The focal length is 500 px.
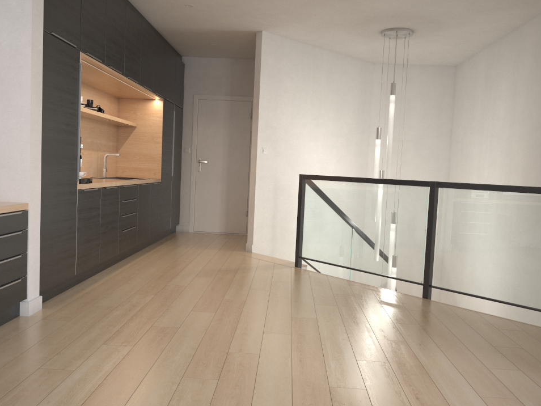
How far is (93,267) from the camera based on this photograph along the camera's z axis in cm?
456

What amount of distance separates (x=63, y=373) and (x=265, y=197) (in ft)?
13.4

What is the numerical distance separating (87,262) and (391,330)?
2.56m

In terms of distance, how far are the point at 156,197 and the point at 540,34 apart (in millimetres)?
4644

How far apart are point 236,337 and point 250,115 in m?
5.12

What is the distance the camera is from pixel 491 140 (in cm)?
608

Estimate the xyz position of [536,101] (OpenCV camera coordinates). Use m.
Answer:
(2.64, -1.01, 5.02)

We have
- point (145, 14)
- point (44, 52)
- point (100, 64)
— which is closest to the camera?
point (44, 52)

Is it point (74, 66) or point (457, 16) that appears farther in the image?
point (457, 16)

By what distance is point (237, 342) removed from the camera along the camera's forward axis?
9.86 ft

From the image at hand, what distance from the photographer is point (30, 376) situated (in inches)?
94.1

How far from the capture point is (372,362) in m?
2.79

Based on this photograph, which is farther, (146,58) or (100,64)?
(146,58)

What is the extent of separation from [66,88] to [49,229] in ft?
3.46

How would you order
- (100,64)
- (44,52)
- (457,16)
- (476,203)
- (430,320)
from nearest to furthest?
(44,52), (430,320), (476,203), (100,64), (457,16)

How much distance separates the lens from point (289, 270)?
5.22 metres

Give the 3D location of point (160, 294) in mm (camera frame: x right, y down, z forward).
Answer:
(-883, 732, 4035)

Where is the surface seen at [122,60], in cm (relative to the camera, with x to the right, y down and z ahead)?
(-145, -140, 492)

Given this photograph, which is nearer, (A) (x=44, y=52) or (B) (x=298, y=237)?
(A) (x=44, y=52)

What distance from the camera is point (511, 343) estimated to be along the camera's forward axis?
323 centimetres

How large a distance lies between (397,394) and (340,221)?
8.88 feet

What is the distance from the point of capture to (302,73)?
659 centimetres

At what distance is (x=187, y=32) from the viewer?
6295mm
